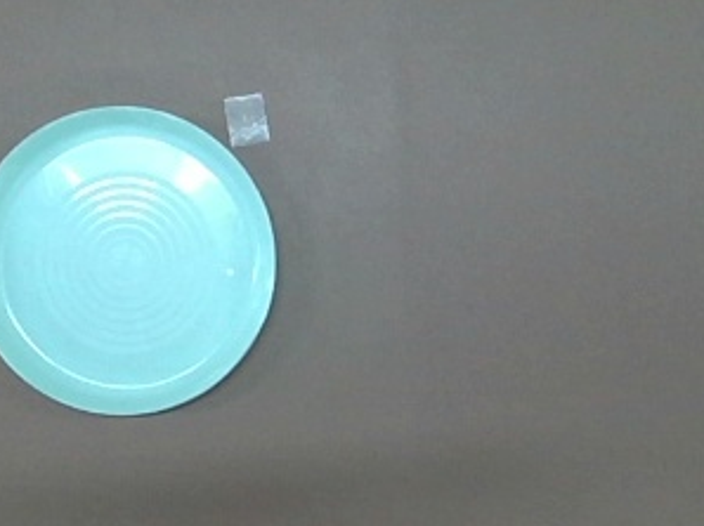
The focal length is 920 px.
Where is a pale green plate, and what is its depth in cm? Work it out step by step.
Location: (119, 260)
Opposite edges: (122, 107), (122, 416)
Span in the image = 416 − 107 = 309 px
Actual span ≈ 18.6 cm
Depth = focal length × actual span ÷ span in the image = 920 × 18.6 ÷ 309 = 55.4 cm
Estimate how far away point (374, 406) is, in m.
0.564
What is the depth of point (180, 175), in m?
0.549
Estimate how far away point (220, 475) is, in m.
0.568
